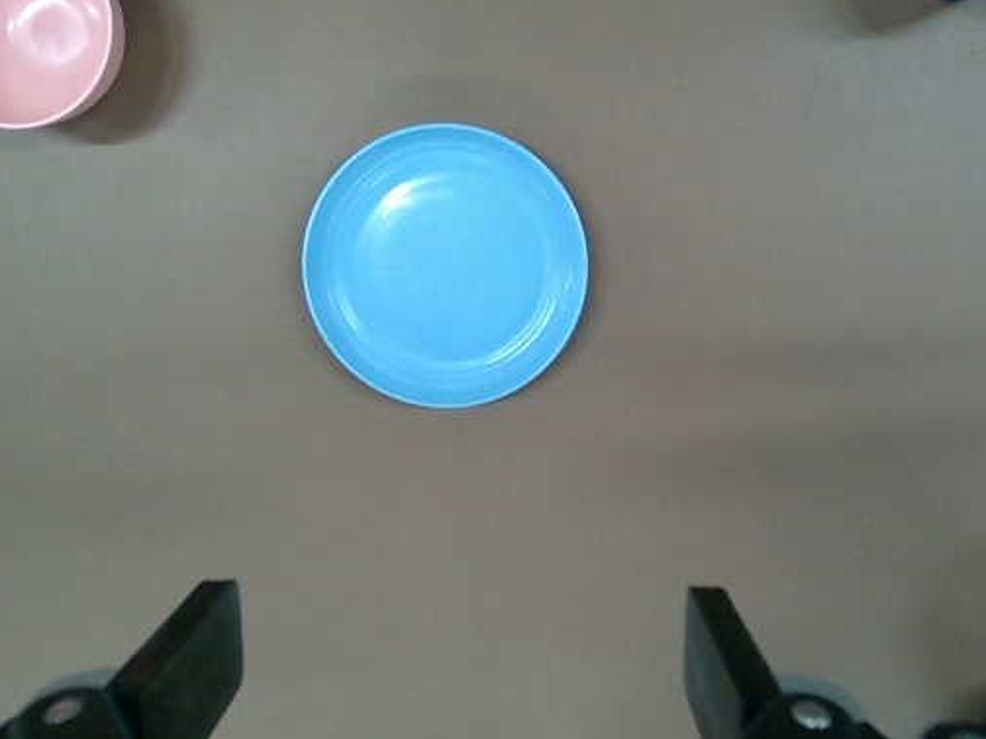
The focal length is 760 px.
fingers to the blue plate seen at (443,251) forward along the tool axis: 39.6 centimeters
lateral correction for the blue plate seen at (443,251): left
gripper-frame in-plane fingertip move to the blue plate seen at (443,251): left 4.1 centimeters, up 7.0 centimeters
